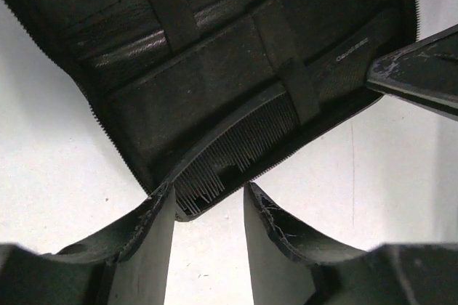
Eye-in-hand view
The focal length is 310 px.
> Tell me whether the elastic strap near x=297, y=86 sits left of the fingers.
no
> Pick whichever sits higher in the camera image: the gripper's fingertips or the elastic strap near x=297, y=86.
The elastic strap near x=297, y=86.
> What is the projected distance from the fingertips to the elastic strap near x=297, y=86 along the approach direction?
7.4cm.
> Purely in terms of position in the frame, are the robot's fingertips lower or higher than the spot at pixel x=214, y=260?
Higher.
